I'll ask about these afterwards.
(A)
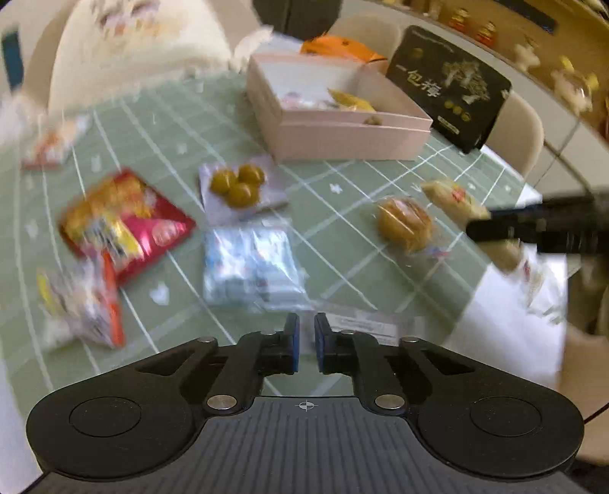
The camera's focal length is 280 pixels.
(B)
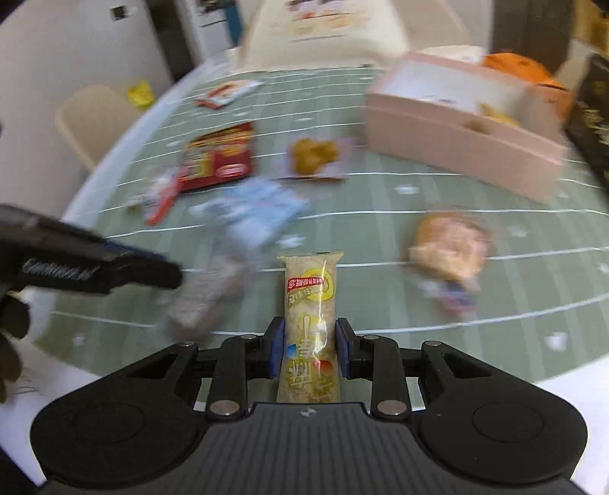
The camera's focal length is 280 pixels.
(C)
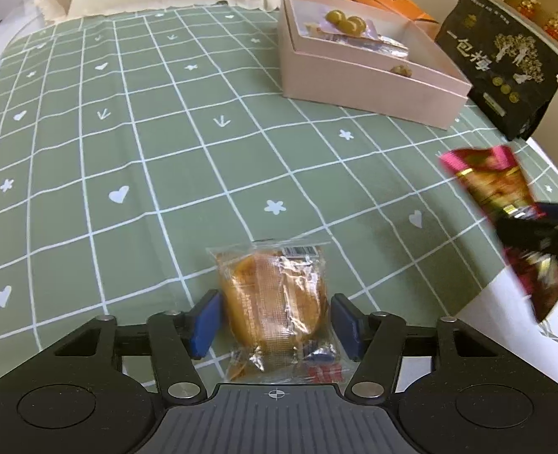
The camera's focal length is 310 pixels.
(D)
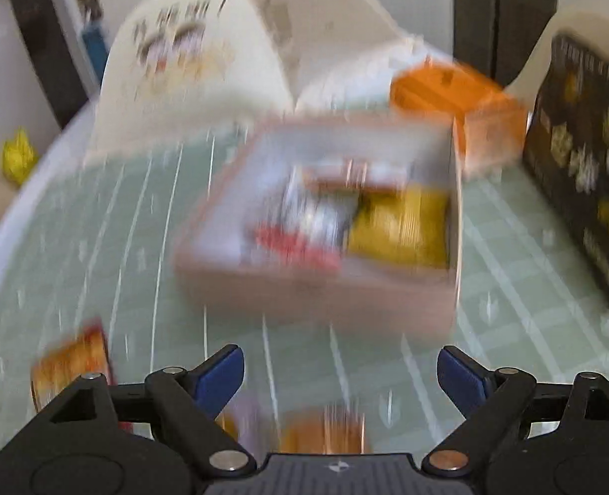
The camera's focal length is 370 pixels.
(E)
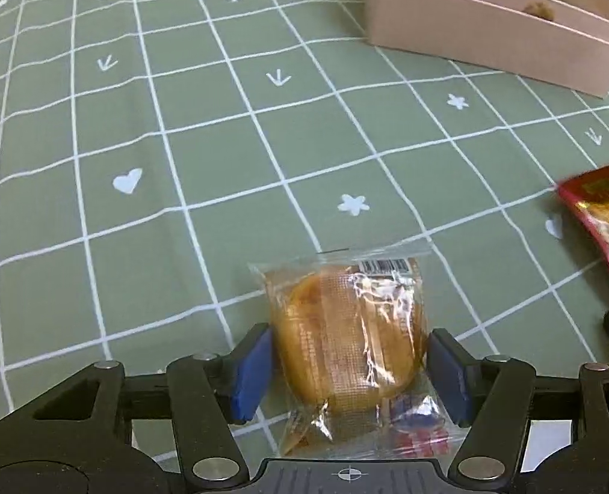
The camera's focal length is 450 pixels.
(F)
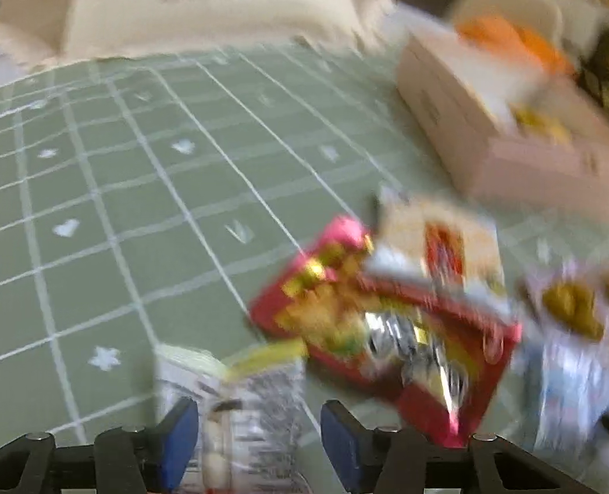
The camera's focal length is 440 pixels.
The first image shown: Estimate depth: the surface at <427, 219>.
around 25.7cm
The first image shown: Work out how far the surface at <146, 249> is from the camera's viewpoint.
around 18.8cm
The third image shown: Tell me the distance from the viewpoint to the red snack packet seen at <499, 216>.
around 14.8cm
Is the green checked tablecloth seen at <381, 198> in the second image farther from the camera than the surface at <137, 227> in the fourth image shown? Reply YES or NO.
NO
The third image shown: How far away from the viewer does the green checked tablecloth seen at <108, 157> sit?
around 20.3cm
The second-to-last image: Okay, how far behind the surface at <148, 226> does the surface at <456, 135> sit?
around 4.8cm
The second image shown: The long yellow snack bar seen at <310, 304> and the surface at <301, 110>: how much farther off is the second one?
around 21.4cm
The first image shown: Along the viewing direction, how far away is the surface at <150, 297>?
around 18.1cm
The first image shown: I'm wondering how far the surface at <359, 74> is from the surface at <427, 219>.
around 30.6cm
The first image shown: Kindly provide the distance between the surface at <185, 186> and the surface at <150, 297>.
around 11.6cm
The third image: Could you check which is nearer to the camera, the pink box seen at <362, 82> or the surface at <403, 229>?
the surface at <403, 229>
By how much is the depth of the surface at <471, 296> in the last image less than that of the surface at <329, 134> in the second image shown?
9.4cm
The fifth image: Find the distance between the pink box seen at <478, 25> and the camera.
around 24.7cm
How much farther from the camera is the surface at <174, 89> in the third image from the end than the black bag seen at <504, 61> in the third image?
17.8cm
